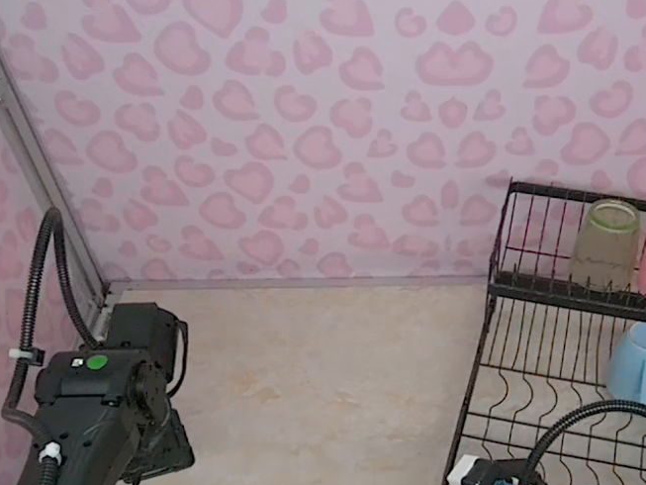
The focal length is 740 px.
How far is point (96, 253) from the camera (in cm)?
121.4
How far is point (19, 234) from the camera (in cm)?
105.2
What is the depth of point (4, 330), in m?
1.019
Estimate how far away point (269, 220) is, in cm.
116.9
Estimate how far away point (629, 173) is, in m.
1.113
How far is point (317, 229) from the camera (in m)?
1.182
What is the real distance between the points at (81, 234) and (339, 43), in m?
0.528
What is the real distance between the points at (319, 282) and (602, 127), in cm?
51.5
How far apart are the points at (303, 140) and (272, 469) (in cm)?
46.8
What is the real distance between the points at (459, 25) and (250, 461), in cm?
64.0
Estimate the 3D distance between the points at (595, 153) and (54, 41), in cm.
74.7
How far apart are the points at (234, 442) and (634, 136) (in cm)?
71.7
